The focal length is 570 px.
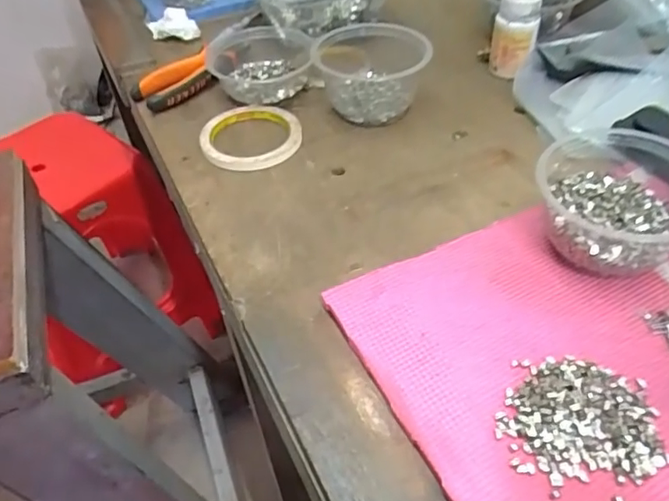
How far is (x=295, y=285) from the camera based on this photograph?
1.425 feet

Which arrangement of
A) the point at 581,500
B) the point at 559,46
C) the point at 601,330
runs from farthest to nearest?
the point at 559,46, the point at 601,330, the point at 581,500

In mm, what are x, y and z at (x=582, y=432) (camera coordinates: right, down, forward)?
(141, 103, 322)

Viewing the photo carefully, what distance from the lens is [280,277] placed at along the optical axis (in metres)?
0.441

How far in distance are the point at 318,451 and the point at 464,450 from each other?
0.086 meters

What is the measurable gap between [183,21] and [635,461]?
63.1 cm

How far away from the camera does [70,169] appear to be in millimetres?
1019

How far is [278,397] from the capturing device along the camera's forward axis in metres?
0.366

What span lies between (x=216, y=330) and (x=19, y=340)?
2.503 feet

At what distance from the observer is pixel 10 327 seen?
470mm

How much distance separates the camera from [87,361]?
1005 mm

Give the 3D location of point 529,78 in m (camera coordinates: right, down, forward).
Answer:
(0.206, -0.182, 0.603)

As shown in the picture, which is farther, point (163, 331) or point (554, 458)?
point (163, 331)

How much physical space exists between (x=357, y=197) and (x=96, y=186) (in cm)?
65.3

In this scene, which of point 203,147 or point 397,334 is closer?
point 397,334

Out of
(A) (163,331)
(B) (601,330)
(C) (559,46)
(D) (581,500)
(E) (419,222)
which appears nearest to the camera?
(D) (581,500)

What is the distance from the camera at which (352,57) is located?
0.620 metres

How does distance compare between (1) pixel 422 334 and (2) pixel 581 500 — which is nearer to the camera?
(2) pixel 581 500

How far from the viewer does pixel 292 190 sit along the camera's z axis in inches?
19.75

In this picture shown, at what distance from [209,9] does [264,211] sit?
1.339 feet

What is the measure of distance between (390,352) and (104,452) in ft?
1.148

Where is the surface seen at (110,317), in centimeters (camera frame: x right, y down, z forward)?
(-31.9, 9.5, 80.9)

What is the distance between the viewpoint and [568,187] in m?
0.420
